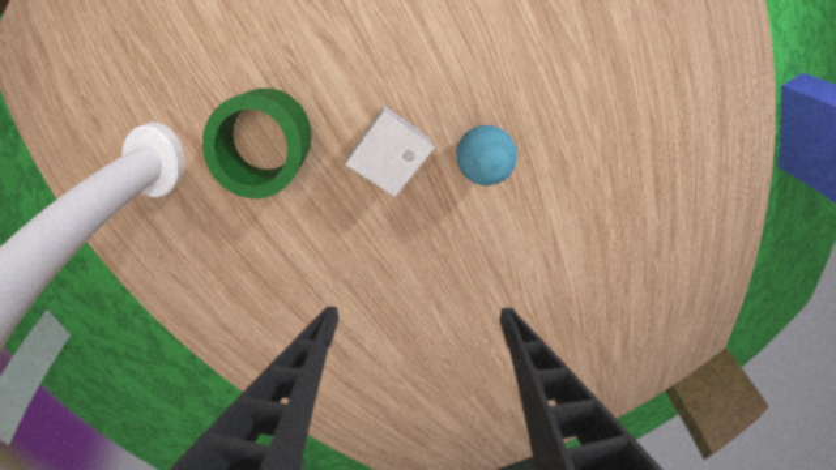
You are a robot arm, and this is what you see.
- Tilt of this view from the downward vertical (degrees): 32 degrees
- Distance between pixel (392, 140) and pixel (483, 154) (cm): 8.5 cm
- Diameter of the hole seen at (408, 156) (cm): 1.2 cm
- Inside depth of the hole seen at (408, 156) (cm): 0.5 cm
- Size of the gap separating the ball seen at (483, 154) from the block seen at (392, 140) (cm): 2.5 cm
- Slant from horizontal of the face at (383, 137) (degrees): 0 degrees
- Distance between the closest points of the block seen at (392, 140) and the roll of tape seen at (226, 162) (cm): 4.2 cm
